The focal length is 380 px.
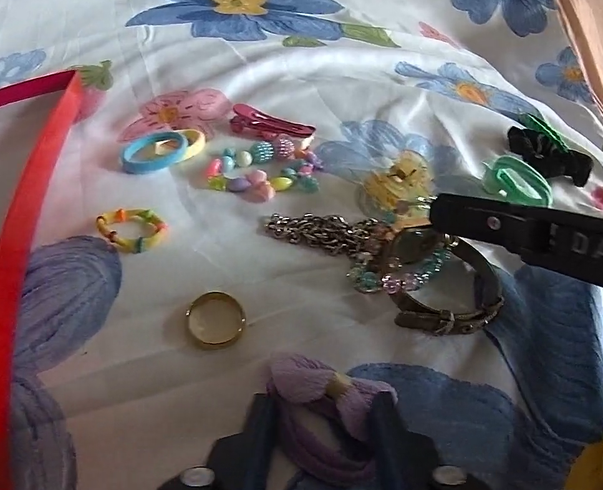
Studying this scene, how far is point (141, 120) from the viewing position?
0.254 m

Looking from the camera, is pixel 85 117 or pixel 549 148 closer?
pixel 85 117

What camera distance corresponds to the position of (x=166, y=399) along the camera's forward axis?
0.118m

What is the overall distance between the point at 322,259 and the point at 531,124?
0.300 meters

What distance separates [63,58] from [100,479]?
397 millimetres

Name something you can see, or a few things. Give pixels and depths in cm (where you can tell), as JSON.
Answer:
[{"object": "red hair clip", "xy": [273, 123], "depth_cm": 24.7}, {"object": "brown-strapped watch", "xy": [419, 248], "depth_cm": 18.0}, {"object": "rainbow ring", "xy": [133, 230]}, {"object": "open red box", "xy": [30, 229], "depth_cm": 14.5}, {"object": "silver chain", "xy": [317, 232]}, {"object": "bow", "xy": [317, 385], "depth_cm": 11.8}]

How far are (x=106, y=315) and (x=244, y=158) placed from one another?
122 millimetres

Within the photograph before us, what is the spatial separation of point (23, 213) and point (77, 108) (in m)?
0.129

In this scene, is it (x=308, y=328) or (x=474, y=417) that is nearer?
(x=474, y=417)

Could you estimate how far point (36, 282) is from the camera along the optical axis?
0.456 ft

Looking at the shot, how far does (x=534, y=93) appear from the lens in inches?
21.59

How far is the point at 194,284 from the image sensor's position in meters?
0.153

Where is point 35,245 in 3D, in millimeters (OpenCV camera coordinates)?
(-127, -5, 153)

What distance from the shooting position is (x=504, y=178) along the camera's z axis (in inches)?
9.03

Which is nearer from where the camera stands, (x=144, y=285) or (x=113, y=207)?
(x=144, y=285)

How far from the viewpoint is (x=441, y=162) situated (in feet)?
0.837

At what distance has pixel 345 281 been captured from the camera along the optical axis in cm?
16.5

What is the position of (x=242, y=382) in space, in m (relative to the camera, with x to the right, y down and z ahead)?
(-0.021, 0.047, 0.126)
